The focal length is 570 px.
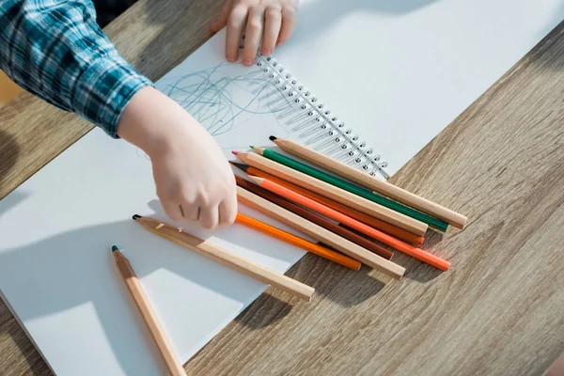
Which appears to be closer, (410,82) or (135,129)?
(135,129)

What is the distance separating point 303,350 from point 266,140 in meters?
0.23

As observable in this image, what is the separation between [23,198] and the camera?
24.5 inches

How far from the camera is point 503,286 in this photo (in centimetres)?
56

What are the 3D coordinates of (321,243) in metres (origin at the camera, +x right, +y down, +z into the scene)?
(0.04, 0.06, 0.59)

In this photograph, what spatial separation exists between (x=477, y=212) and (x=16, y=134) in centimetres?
52

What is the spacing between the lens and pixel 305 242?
0.58 m

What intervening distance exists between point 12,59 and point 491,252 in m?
0.52

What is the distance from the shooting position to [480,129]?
625 millimetres

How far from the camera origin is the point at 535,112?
63 cm

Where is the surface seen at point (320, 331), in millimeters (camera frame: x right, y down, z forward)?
(38, 142, 561)

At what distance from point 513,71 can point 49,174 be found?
537 millimetres

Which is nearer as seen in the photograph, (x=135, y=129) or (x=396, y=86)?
(x=135, y=129)

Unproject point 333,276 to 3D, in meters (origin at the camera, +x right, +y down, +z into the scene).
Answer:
(0.05, 0.09, 0.58)

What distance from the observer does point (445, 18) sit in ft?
2.24

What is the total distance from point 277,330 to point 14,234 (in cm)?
30

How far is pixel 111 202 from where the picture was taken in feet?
2.02

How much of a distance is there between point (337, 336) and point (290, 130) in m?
0.23

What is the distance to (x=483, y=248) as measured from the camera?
577 mm

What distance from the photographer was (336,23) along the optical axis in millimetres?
692
